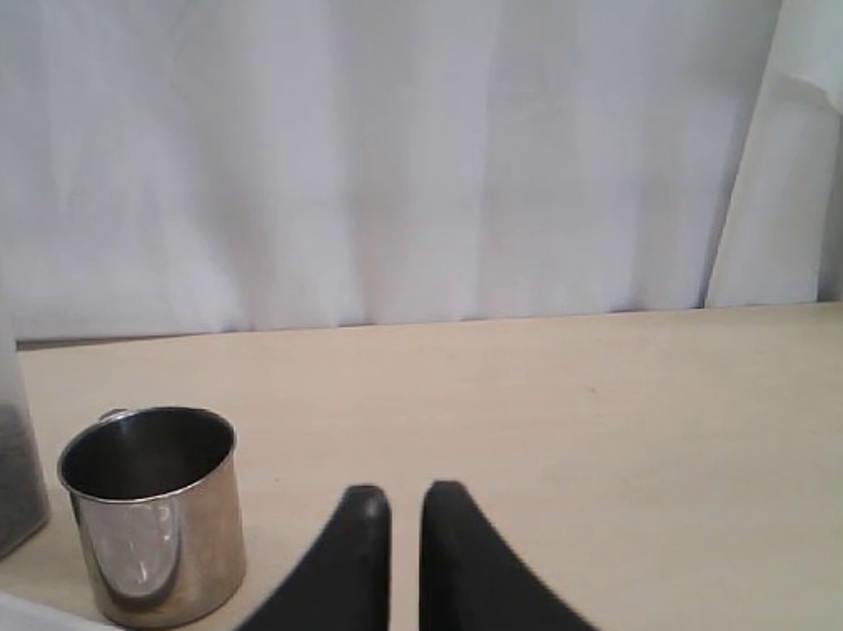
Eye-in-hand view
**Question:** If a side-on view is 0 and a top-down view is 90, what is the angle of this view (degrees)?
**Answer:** 23

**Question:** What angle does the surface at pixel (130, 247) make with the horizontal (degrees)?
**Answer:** 90

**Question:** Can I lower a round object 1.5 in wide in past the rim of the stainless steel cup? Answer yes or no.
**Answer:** Yes

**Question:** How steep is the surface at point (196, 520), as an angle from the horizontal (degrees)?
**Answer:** 84

